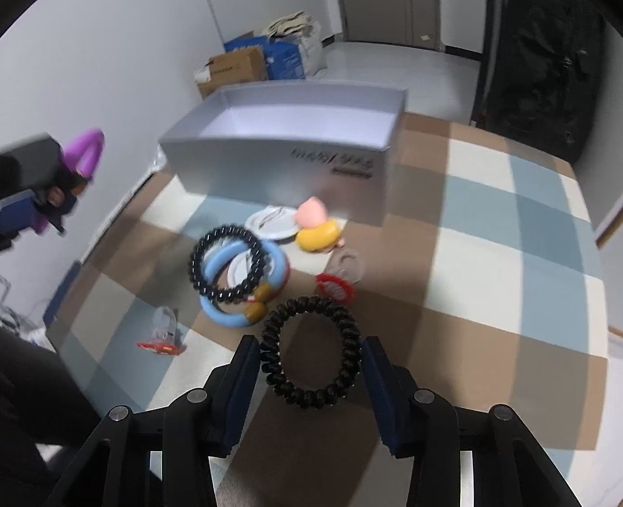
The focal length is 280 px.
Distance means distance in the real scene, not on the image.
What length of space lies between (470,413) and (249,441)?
4.22 inches

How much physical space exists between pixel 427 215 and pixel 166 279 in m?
0.20

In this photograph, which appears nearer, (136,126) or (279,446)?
(279,446)

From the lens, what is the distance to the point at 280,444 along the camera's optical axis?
113mm

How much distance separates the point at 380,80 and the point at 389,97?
4.670 feet

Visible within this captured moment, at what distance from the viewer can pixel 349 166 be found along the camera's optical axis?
0.494 ft

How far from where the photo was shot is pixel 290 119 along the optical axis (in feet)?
0.80

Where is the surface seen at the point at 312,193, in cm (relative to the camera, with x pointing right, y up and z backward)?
(0.1, 4.0, -18.0)

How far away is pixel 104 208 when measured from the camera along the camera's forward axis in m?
0.81

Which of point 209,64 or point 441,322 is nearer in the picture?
point 441,322

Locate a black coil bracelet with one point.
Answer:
(310,353)

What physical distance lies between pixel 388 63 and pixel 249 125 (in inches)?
68.96

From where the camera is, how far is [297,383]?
13.1 centimetres

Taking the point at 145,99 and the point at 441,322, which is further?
the point at 145,99

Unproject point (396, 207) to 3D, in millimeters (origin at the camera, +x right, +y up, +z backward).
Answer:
(61, 33, -190)

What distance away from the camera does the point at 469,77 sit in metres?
1.29

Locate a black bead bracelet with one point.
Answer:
[226, 263]

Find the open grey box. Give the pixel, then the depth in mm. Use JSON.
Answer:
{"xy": [300, 158], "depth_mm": 159}

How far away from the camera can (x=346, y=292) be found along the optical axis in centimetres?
14.3

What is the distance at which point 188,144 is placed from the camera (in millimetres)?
181

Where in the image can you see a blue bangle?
(234,319)

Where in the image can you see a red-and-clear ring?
(338, 283)
